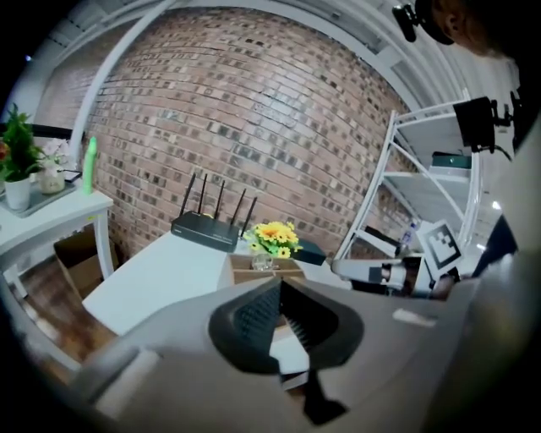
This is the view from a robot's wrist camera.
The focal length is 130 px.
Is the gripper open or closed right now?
The gripper looks open, with a gap between its two black fingers.
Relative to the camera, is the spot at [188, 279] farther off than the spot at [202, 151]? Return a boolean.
false
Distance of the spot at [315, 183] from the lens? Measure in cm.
67.4 cm
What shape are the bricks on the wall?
The bricks are rectangular.
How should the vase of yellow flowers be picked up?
Grip the clear vase gently and keep it upright, so the flowers aren't crushed and nothing spills.
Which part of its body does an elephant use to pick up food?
Its trunk
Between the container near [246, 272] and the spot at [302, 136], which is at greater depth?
the spot at [302, 136]
